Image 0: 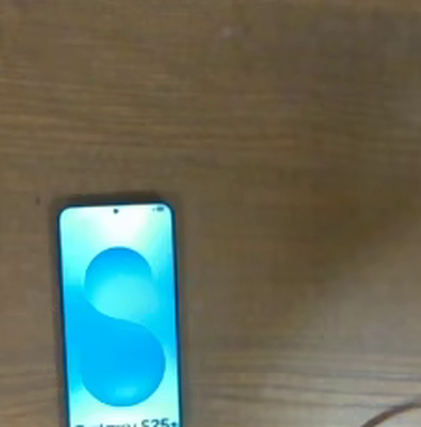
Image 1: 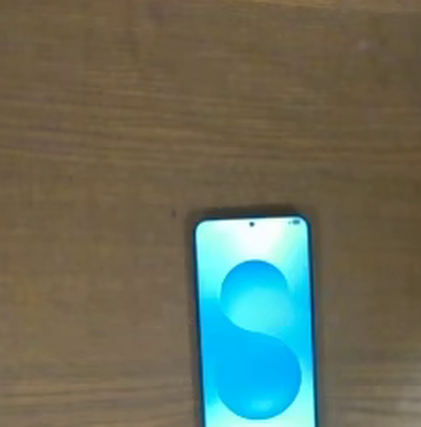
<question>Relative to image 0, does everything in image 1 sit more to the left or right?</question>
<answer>Right</answer>
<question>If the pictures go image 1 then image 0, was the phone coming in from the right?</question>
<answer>Yes</answer>
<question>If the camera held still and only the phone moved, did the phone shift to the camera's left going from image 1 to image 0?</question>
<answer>Yes</answer>
